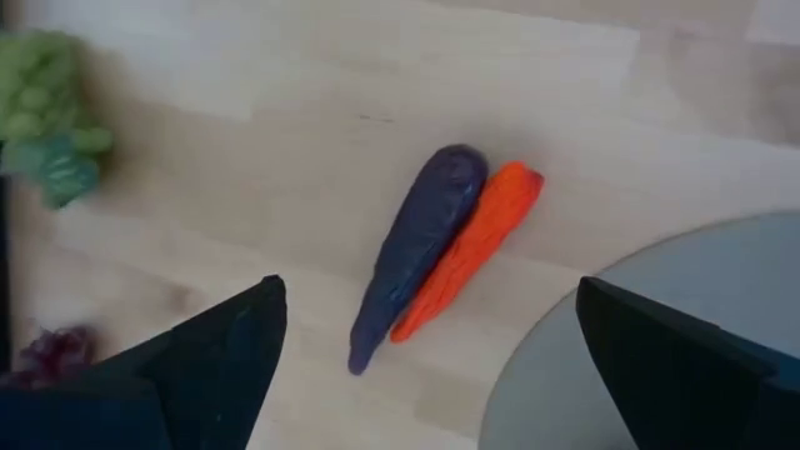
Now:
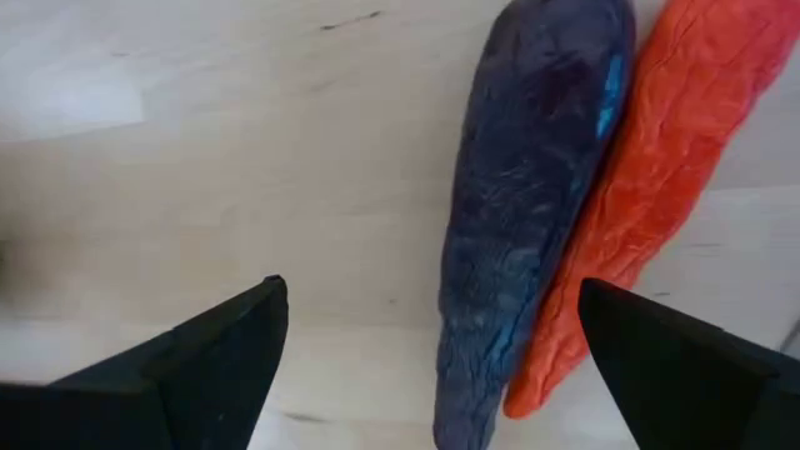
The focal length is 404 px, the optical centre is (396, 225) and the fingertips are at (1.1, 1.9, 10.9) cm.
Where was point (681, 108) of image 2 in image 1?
[495, 211]
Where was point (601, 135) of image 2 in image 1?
[462, 211]
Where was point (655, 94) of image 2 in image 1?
[487, 202]
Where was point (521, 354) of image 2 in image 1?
[407, 304]
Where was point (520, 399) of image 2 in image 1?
[400, 331]
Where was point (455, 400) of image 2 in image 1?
[367, 317]
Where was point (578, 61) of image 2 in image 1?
[459, 182]
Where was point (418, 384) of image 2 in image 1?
[349, 304]
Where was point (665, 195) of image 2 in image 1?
[480, 249]
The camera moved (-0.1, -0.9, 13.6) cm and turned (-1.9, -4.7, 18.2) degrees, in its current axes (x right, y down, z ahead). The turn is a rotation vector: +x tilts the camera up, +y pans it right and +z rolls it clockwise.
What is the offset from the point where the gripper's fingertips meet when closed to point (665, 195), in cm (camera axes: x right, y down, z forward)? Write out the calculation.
In image 1: (480, 249)
Lens distortion: small
Corrected for the turn = (480, 249) rotated by (1.9, 4.7, -18.2) degrees = (516, 203)
Disparity in x = 516 - 665 = -149 px
Pixels from centre = 516 - 396 = 120 px
Depth = (focal length * move right - pixels from centre * move ahead) / disparity = (404 * (-0.1) - 120 * 13.6) / (-149) = (-40.4 - 1632) / (-149) = -1672.4 / (-149) = 11.2 cm
Right of the camera = (x - centre x) * depth / focal length = (665 - 396) * 11.2 / 404 = 7.5 cm
Down from the camera = (y - centre y) * depth / focal length = (195 - 225) * 11.2 / 404 = -0.8 cm
Offset = (right, down, depth) - fingertips = (7.5, -0.8, 11.2) - (1.1, 1.9, 10.9) = (6.4, -2.7, 0.3) cm
Between the fingers? no
